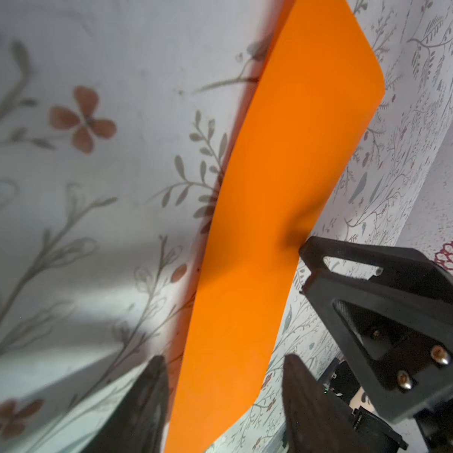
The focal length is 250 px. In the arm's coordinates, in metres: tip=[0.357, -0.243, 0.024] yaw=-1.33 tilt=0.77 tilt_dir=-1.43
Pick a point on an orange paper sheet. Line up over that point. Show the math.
Orange paper sheet: at (321, 88)
Where the gripper would land: (185, 327)
Gap right in the picture: about 0.079 m
Gap up in the picture: about 0.084 m
Picture right, in the arm's axes = (cos(yaw), sin(yaw)) = (cos(-1.33), sin(-1.33)) = (0.238, -0.971)
Picture up, in the arm's axes = (-sin(yaw), cos(yaw)) = (0.971, 0.238)
Move = gap right * picture right + gap up * picture up = 0.079 * (0.238, -0.971) + 0.084 * (0.971, 0.238) = (0.100, -0.057) m
Target = tip + move = (0.357, -0.243) + (0.100, -0.057) = (0.457, -0.300) m
Length of the move = sqrt(0.100^2 + (-0.057)^2) = 0.115 m
Already lined up (within 0.02 m)? 0.115 >= 0.02, so no
